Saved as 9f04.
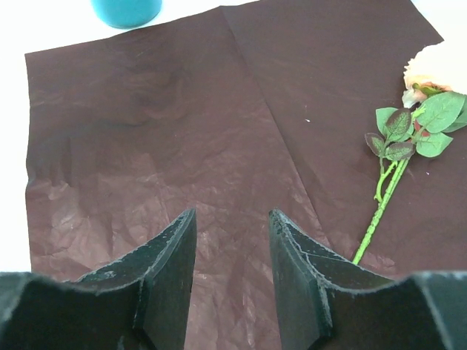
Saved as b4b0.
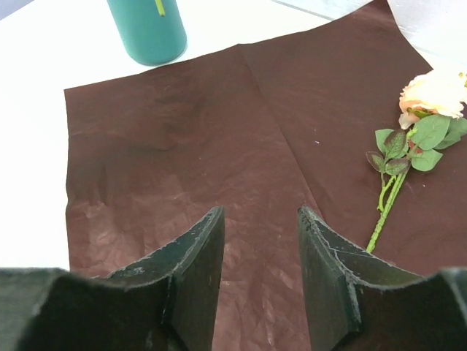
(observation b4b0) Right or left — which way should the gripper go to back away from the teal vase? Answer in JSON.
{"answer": "right"}

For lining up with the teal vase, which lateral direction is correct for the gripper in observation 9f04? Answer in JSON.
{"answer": "left"}

